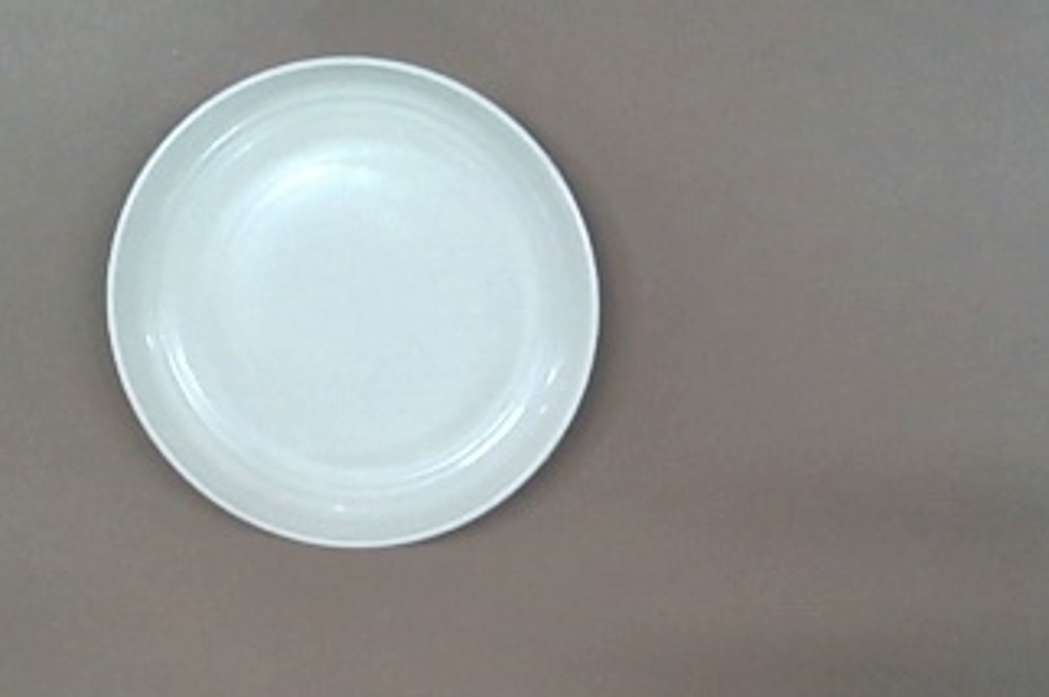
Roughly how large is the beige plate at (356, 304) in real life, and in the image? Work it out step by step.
Actual span ~ 20.0 cm
Opposite edges: (105, 304), (601, 304)
Apparent span = 601 - 105 = 496 px
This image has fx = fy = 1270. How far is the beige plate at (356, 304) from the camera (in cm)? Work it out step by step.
Distance from the camera = focal length * actual span / apparent span = 1270 * 20.0 / 496 = 51.2 cm
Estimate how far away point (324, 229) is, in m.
0.522
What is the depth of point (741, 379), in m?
0.539
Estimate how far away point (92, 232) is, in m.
0.528
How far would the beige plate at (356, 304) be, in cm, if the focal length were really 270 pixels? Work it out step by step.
Distance from the camera = focal length * actual span / apparent span = 270 * 20.0 / 496 = 10.9 cm
